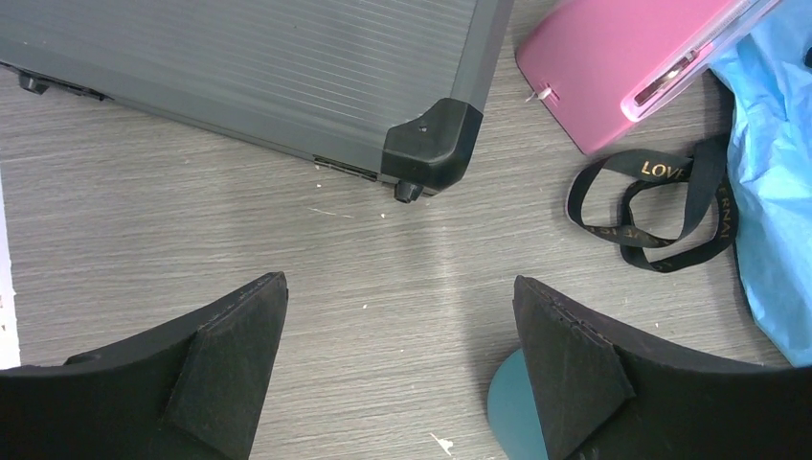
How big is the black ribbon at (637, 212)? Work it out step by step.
Physical size ≈ 12.4 cm
Opposite edges: (576, 223), (733, 197)
Size in the image = √((733 - 576)² + (223 - 197)²) = 159 px
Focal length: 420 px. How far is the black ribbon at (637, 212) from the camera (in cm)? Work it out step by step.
Depth = focal length · physical size / size in the image = 420 · 12.4 / 159 = 32.8 cm
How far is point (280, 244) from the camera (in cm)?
32.7
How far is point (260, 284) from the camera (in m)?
0.129
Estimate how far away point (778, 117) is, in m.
0.293
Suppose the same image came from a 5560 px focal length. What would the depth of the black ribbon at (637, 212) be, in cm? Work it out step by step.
Depth = focal length · physical size / size in the image = 5560 · 12.4 / 159 = 433.6 cm
